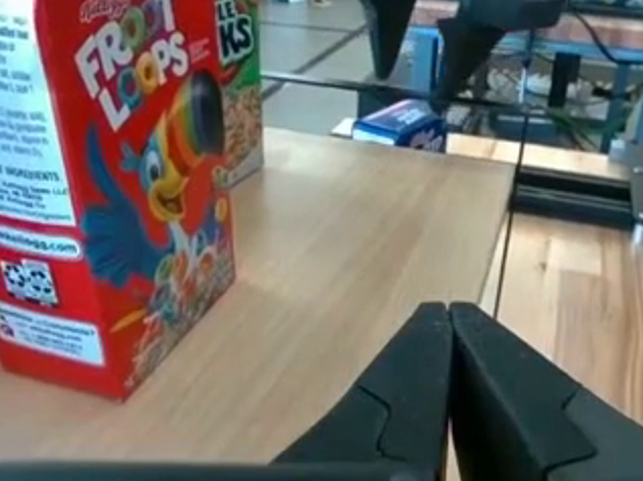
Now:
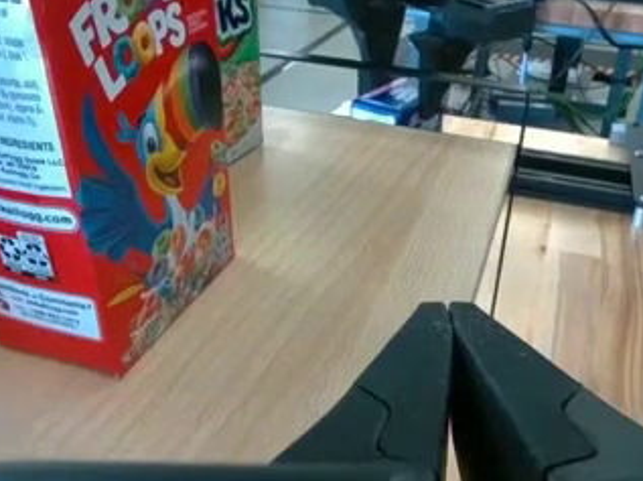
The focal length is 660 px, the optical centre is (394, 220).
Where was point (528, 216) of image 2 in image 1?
[528, 233]
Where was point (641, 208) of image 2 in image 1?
[641, 224]
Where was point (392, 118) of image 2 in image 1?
[392, 139]
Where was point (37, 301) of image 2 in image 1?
[41, 327]
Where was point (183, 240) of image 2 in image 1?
[185, 265]
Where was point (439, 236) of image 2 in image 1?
[438, 257]
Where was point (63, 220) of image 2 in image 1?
[68, 248]
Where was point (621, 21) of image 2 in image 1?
[619, 37]
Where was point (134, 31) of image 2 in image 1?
[138, 62]
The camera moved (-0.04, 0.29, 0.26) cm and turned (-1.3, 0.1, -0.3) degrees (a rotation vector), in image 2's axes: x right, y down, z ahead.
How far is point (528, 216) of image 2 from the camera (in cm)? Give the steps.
In image 1: (528, 233)
Lens distortion: small
With the camera's turn undone = (528, 233) rotated by (1.3, -0.1, 0.3) degrees = (527, 219)
Shift in y = 219 - 216 = 3 px, too small to triangulate
Depth ~ 60.6 cm
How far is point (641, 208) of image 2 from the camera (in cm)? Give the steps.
In image 1: (641, 224)
Lens distortion: small
With the camera's turn undone = (641, 224) rotated by (1.3, -0.1, 0.3) degrees = (640, 210)
Shift in y = 210 - 208 = 2 px, too small to triangulate
Depth ~ 59.5 cm
